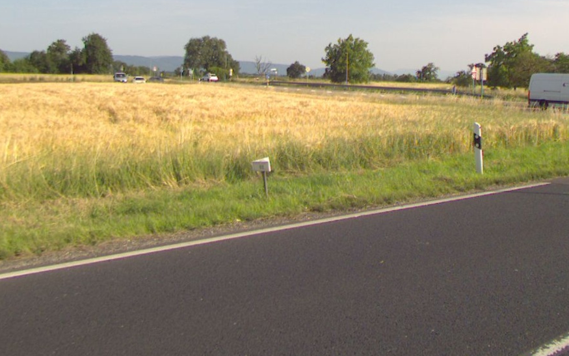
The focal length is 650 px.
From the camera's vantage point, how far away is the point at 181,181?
35.5 feet

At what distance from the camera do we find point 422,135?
16117 millimetres

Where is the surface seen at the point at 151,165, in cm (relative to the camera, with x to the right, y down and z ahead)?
(-215, -20, 1050)

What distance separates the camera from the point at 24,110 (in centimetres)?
2009

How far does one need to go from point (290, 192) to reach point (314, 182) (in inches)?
50.3

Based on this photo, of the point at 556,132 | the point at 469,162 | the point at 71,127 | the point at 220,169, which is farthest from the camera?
the point at 556,132

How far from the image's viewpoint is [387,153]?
1457cm

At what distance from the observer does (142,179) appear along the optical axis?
10232mm

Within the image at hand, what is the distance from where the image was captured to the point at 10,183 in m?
8.97

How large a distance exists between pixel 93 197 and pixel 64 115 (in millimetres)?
10056

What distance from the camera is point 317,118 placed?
867 inches

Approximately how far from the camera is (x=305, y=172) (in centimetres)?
1224

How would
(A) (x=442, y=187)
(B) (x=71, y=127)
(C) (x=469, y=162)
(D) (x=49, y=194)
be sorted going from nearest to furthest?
(D) (x=49, y=194) < (A) (x=442, y=187) < (C) (x=469, y=162) < (B) (x=71, y=127)

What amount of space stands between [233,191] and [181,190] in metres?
0.88

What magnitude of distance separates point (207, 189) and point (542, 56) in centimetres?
7317

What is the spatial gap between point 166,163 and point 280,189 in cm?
228

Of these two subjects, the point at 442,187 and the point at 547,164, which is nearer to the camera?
the point at 442,187

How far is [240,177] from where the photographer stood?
11689mm

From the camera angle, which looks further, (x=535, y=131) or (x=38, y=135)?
(x=535, y=131)

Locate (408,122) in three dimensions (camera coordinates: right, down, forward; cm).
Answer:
(378, -162, 1961)

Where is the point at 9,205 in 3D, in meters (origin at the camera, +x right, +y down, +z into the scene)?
(-3.70, 0.34, 8.78)

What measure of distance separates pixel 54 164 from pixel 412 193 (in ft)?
18.8

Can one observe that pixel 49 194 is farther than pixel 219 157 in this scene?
No
